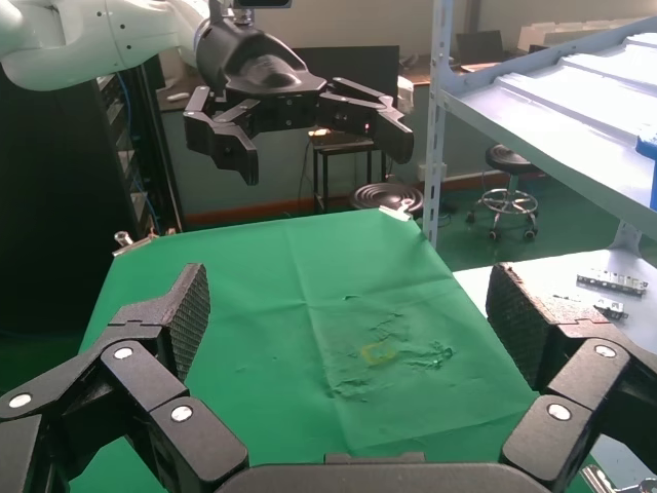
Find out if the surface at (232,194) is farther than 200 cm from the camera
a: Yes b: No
a
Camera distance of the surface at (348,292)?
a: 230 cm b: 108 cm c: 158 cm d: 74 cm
d
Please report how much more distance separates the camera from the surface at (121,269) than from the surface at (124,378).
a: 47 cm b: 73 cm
b
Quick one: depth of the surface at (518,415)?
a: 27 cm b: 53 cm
b
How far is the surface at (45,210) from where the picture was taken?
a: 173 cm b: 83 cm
a
